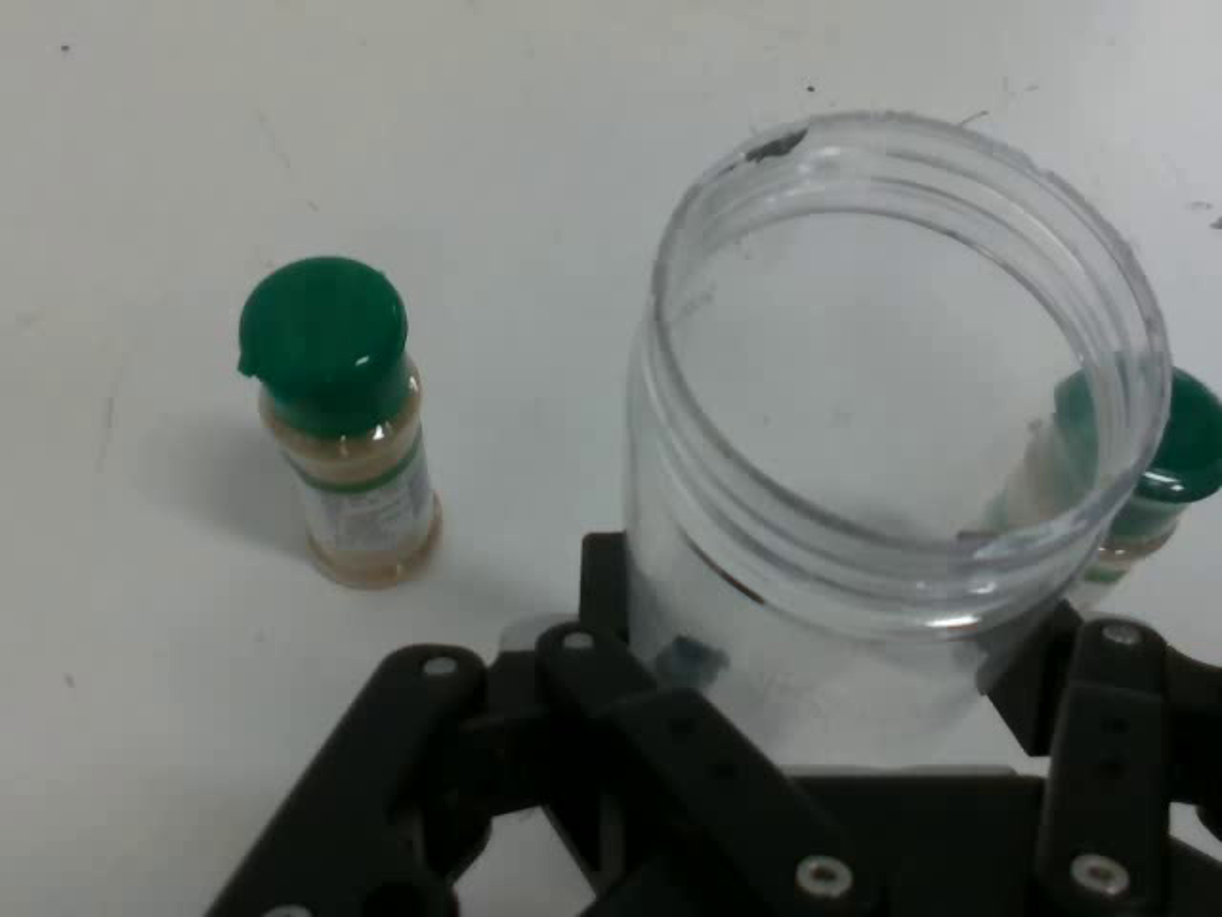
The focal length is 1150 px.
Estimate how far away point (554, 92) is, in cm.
44.5
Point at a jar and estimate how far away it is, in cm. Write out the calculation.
Pixel: (325, 323)
Edge pixels: (276, 438), (419, 406)
Apparent span = sqrt((419 - 276)^2 + (438 - 406)^2) = 147 px
Actual span: about 3.4 cm
Depth = focal length * actual span / apparent span = 1150 * 3.4 / 147 = 26.6 cm
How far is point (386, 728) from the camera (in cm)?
12.6
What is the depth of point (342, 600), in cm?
32.9
